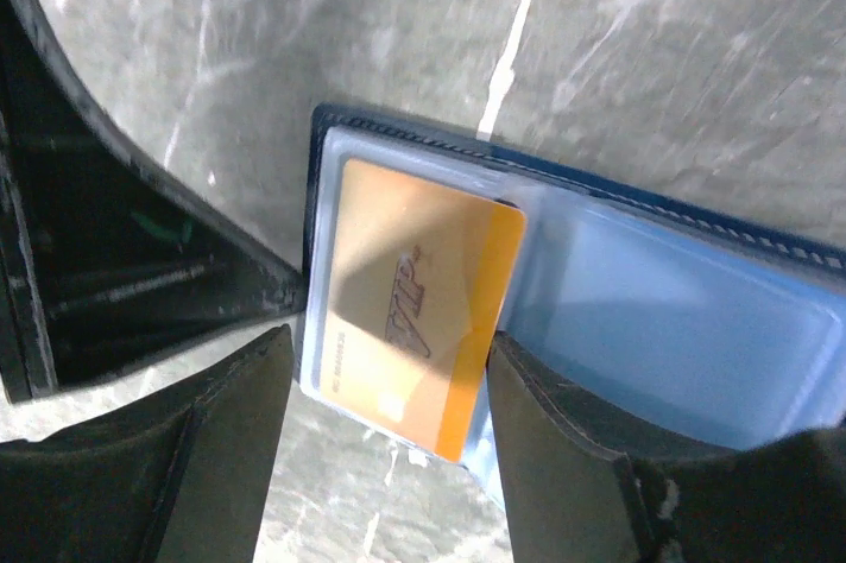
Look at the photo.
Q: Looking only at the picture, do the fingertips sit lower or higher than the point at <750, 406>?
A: higher
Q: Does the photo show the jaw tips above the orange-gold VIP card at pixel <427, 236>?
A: no
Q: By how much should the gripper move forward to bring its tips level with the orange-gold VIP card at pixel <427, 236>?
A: about 1.7 cm
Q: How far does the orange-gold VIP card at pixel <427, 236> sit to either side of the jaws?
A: right by 1.1 cm
